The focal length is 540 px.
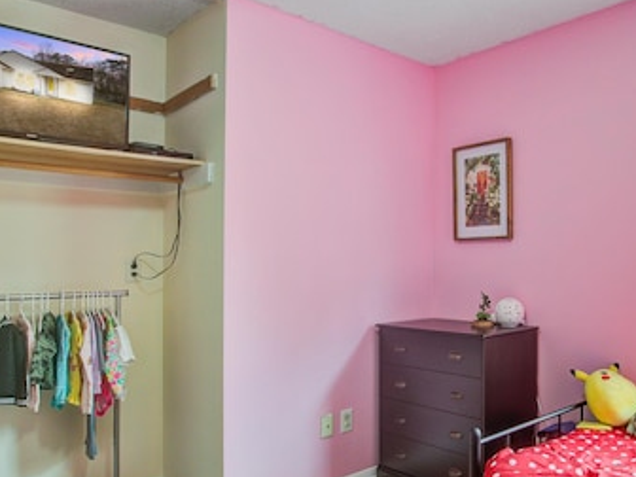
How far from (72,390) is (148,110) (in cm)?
154

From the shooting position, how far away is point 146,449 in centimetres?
322

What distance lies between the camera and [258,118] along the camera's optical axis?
112 inches

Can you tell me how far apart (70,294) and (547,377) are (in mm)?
2430

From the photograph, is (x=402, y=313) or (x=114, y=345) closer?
(x=114, y=345)

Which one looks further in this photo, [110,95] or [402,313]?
[402,313]

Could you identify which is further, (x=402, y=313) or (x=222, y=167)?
(x=402, y=313)

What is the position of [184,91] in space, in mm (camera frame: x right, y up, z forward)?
(-666, 767, 3094)

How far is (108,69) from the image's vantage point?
9.12 feet

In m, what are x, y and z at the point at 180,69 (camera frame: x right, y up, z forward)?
(-0.71, 0.91, 3.19)

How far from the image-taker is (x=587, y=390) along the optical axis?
7.56 feet

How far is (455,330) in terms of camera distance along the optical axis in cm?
278

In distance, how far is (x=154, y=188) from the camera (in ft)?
10.7

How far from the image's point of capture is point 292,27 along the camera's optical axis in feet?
9.74

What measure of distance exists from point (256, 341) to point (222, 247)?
497 mm

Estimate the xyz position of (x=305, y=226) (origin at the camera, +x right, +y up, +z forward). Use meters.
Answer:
(-0.04, 0.06, 2.98)

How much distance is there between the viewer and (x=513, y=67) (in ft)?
9.86

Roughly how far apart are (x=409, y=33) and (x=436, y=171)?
0.89m

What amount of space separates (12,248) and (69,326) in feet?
1.78

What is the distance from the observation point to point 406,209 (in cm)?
339

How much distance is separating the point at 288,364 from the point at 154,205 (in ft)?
3.87
